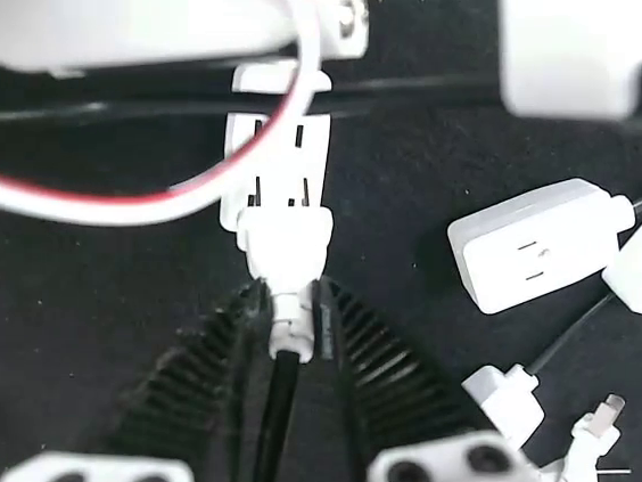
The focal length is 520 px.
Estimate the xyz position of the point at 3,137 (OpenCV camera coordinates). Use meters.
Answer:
(-0.099, -0.032, 0.163)

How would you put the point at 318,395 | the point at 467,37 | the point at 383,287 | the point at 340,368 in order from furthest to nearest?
the point at 318,395 > the point at 383,287 > the point at 467,37 > the point at 340,368

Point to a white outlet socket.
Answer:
(278, 144)

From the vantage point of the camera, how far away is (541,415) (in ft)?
0.688

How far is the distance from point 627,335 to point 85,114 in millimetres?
213

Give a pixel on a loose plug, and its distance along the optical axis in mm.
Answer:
(592, 467), 226 mm

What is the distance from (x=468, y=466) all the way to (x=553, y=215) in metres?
0.106

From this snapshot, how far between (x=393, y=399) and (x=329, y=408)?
0.136m

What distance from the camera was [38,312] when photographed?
193mm

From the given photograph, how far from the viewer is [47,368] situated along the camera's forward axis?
0.206 meters

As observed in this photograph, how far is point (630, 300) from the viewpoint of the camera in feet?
0.568

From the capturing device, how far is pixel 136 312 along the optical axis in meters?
0.194

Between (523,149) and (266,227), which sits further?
(523,149)

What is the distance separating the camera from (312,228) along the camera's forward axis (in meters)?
0.130

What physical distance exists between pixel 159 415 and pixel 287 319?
0.044 m

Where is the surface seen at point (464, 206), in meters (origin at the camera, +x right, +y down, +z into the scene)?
(0.049, -0.012, 0.177)

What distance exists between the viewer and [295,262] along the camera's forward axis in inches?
5.10

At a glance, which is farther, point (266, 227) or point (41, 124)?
point (41, 124)

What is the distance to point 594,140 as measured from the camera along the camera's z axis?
0.167 meters
